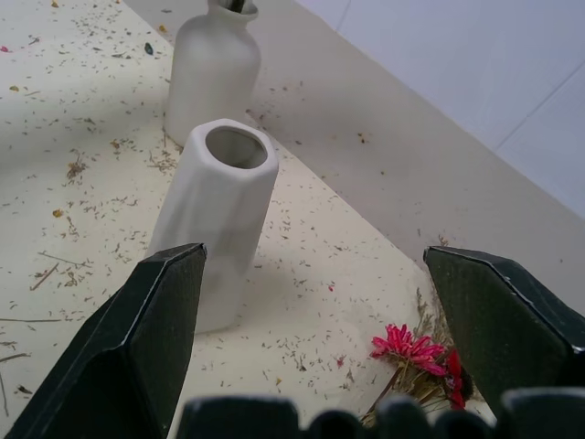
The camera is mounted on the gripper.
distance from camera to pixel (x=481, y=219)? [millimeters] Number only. 486
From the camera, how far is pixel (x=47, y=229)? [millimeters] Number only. 256
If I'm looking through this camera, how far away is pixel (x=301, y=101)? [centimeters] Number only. 50.5
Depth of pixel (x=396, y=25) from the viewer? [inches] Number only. 26.1
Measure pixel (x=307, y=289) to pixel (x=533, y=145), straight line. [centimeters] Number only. 53.2
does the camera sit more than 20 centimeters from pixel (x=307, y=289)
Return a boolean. true
